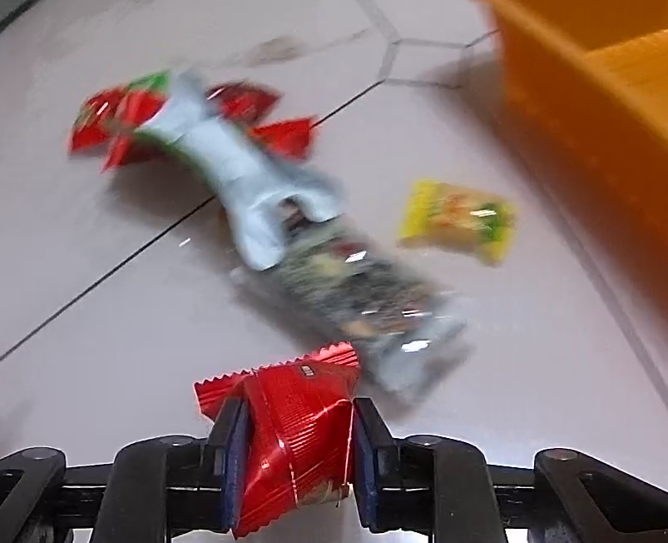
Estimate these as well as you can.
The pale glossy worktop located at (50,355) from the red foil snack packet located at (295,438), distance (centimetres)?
15.8
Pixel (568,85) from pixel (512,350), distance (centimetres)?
12.0
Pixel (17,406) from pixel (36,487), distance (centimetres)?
17.1
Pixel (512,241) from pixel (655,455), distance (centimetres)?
10.5
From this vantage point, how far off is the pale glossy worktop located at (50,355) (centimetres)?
23.6
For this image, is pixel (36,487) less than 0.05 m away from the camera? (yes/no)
no
